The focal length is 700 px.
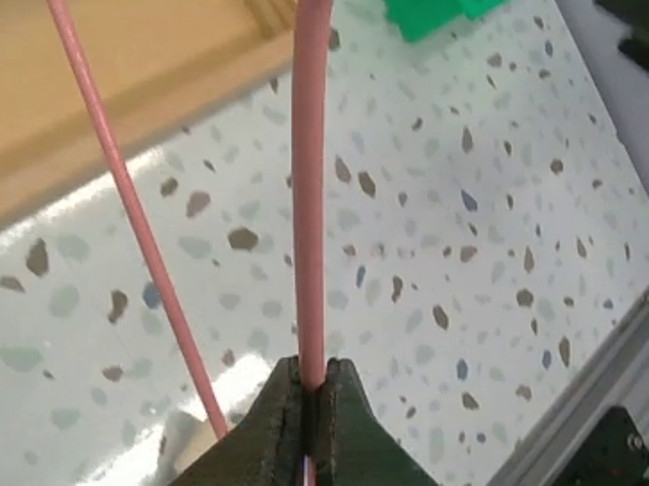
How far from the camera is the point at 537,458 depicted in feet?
1.904

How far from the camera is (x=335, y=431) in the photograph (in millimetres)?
100

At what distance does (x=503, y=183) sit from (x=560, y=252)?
9.1 cm

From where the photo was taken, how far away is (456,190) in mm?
574

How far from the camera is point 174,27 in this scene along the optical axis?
0.455m

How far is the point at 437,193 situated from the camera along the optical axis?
1.844 feet

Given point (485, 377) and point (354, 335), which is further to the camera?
point (485, 377)

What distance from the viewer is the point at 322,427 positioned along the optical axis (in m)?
0.102

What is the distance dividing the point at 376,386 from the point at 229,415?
0.115m

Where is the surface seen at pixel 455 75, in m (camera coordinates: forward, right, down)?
(0.593, 0.112, -0.143)

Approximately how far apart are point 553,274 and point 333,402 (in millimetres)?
550

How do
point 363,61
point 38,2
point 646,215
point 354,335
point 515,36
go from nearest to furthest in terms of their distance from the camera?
1. point 38,2
2. point 354,335
3. point 363,61
4. point 515,36
5. point 646,215

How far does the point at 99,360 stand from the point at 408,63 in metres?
0.332

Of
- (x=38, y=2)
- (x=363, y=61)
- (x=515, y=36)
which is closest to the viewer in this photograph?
(x=38, y=2)

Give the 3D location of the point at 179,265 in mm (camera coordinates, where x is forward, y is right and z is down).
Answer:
(440, -90, 14)

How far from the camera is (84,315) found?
405 mm

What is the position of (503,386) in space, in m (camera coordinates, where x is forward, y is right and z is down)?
(0.569, 0.149, 0.119)

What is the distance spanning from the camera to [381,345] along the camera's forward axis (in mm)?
512

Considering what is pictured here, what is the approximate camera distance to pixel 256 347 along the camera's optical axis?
1.504 ft

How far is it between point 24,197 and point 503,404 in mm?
398

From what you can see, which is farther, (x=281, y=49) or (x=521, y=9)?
(x=521, y=9)

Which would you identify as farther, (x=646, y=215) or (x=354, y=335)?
(x=646, y=215)

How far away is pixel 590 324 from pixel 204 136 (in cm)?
40.1
